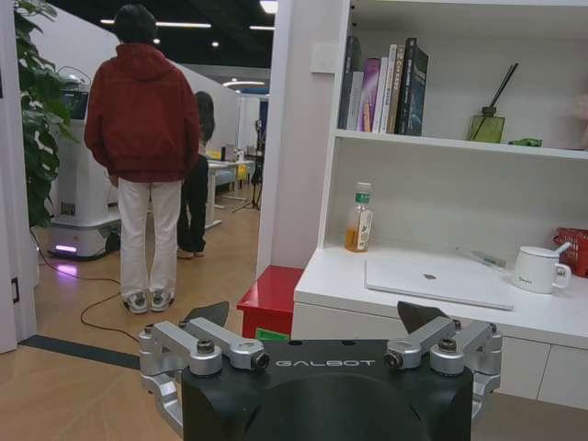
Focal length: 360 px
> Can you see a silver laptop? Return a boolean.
true
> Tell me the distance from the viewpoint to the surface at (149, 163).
Close to 1.91 metres.
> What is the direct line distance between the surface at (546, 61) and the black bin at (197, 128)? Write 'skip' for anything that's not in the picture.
skip
